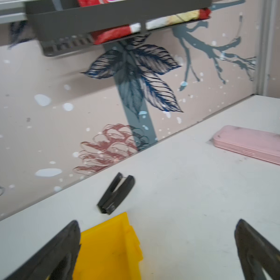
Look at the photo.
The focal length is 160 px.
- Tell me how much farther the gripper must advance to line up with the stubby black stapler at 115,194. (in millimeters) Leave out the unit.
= 217
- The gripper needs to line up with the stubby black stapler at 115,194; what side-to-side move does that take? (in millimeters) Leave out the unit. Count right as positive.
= -93
